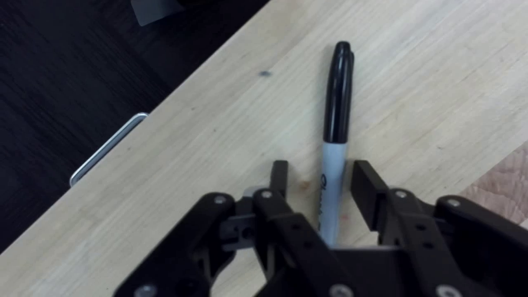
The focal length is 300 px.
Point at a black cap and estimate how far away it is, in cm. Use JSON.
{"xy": [341, 67], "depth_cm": 15.0}
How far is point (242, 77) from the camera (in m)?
0.158
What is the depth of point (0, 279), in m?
0.177
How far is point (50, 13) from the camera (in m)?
0.932
